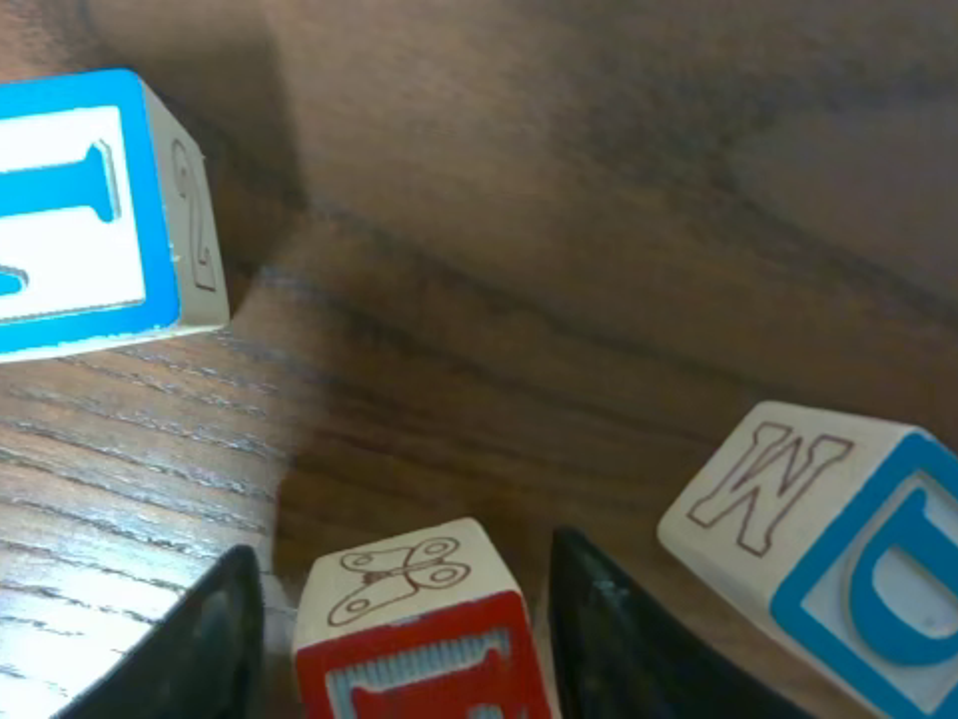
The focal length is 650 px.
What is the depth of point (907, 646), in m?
0.079
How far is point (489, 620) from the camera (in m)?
0.077
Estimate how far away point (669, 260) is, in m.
0.108
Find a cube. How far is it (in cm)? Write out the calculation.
Pixel: (44, 176)
Edge pixels: (29, 83), (74, 353)
Span in the image = √((74 - 29)² + (353 - 83)²) = 274 px
Physical span ≈ 3.1 cm
Distance from the camera = focal length × physical span / span in the image = 650 × 3.1 / 274 = 7.4 cm
